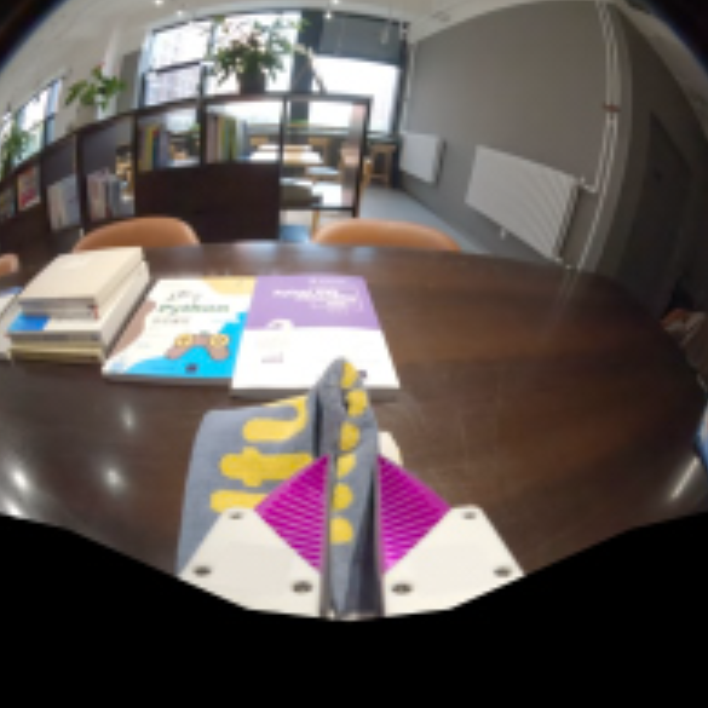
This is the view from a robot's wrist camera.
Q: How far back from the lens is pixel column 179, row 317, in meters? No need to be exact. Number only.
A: 0.40
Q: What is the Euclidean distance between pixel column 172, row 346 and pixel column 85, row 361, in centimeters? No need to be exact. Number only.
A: 15
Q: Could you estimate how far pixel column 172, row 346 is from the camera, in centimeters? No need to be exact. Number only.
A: 36
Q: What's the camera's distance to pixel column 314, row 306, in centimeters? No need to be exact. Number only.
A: 46
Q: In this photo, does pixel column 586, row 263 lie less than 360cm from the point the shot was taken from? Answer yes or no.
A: yes
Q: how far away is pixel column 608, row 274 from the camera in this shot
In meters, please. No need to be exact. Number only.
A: 1.61
